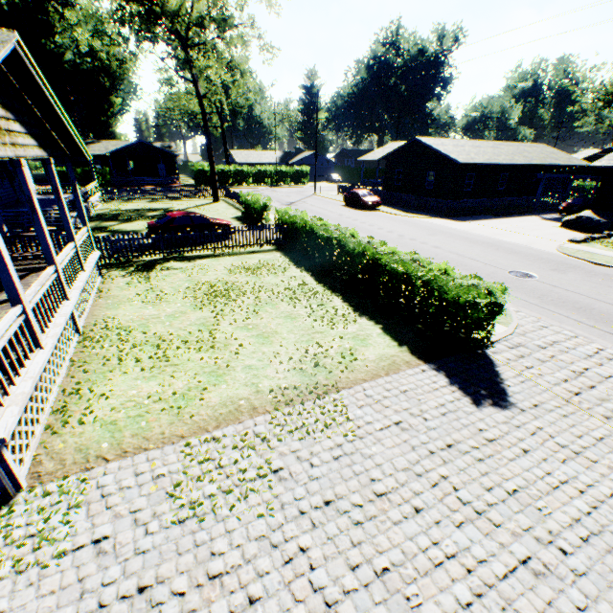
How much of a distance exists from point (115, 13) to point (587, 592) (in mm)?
41323

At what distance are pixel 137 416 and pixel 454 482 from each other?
19.2ft

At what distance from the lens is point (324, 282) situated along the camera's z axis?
12.8m

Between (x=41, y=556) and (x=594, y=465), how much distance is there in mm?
8420

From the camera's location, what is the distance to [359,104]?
73.2m

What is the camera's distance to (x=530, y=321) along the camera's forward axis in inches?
388

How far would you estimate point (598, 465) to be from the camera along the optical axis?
523 centimetres

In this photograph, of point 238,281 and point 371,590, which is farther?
point 238,281

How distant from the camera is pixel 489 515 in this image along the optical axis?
4.47 metres

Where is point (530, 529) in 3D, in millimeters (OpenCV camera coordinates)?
(3147, 3133, 4312)

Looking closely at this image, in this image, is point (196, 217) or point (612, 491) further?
point (196, 217)

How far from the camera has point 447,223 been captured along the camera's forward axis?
24.7m

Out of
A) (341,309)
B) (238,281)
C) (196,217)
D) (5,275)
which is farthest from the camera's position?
(196,217)

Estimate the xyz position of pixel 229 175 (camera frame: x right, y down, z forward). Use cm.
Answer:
(-1288, -2183, 5119)

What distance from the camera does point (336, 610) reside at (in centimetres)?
350

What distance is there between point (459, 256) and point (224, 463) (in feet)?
51.9

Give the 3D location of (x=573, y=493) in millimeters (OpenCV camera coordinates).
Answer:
(4168, 2926, 4789)

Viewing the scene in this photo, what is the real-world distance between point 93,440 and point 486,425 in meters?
7.36

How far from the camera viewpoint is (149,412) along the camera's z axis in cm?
614

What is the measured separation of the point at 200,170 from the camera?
159 ft

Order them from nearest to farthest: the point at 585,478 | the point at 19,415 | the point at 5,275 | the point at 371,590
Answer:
the point at 371,590 → the point at 19,415 → the point at 585,478 → the point at 5,275

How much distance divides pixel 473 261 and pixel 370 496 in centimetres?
1429
